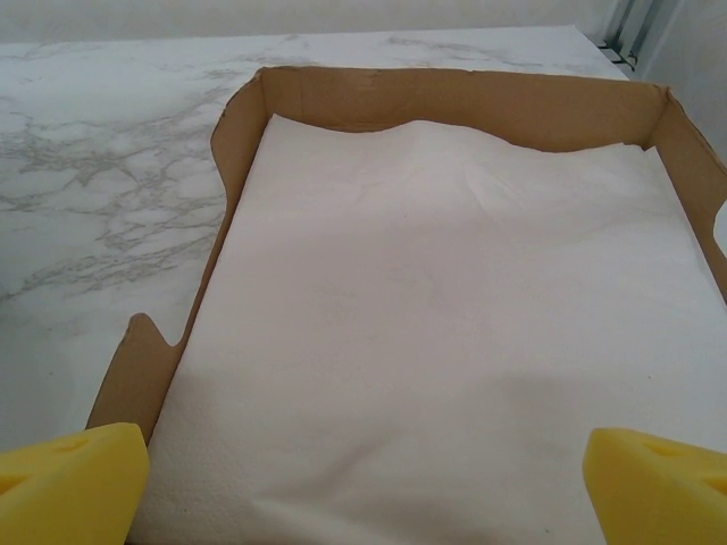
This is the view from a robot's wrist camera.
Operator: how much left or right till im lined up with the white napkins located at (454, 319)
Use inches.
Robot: right by 1.2
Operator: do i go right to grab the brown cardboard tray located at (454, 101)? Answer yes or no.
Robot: yes
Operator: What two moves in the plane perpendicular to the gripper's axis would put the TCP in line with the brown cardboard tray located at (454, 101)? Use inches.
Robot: right by 1.7, up by 2.3
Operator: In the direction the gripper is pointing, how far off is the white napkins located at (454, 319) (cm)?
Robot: 6.8
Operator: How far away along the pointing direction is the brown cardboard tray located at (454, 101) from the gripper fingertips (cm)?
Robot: 17.2
